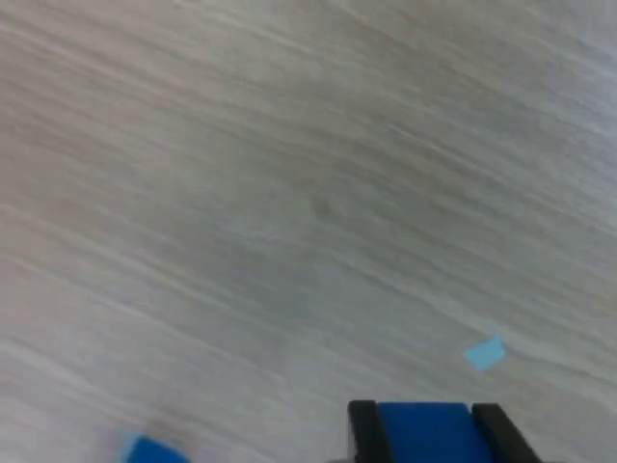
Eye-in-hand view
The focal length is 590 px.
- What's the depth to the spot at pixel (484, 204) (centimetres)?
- It's roughly 21.8 centimetres from the lens.
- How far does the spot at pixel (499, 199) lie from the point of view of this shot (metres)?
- That's 0.217 metres.
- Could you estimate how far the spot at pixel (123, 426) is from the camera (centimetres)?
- It's 26.5 centimetres away.
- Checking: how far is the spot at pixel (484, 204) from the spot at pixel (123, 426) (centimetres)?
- 18.3 centimetres or so.
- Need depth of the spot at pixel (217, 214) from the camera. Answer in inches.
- Maybe 9.0 inches.
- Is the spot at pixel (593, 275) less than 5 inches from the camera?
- No.
